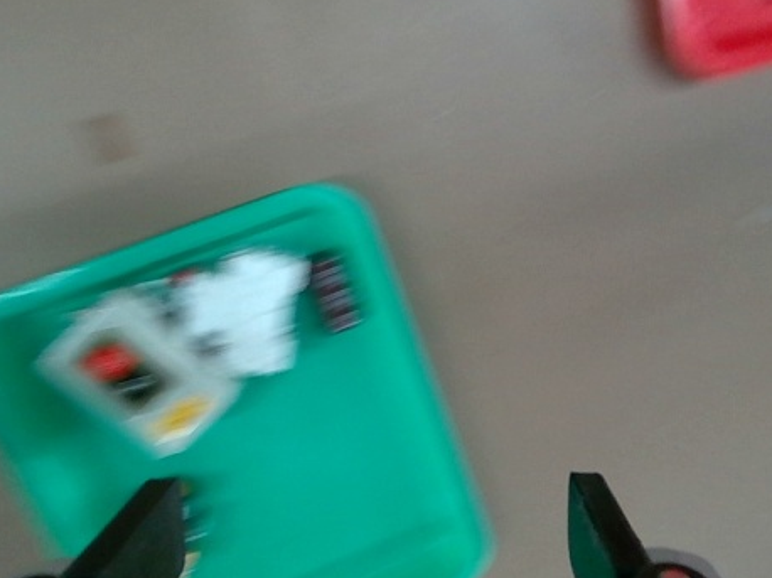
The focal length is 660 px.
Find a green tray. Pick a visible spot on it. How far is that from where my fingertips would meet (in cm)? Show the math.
Where the fingertips would meet: pixel (379, 488), depth ≈ 16.4 cm
Green tray: pixel (331, 477), depth ≈ 48.3 cm
Forward = object depth - fingertip depth = 48.3 - 16.4 = 31.9 cm
Right of the fingertips ≈ -5.6 cm
Down from the fingertips ≈ 11.3 cm
Total distance = √(forward² + right² + down²) = √(31.9² + (-5.6)² + 11.3²) = 34.3 cm
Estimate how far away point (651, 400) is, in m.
0.528
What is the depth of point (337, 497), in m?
0.488
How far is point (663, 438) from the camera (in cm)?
53.8
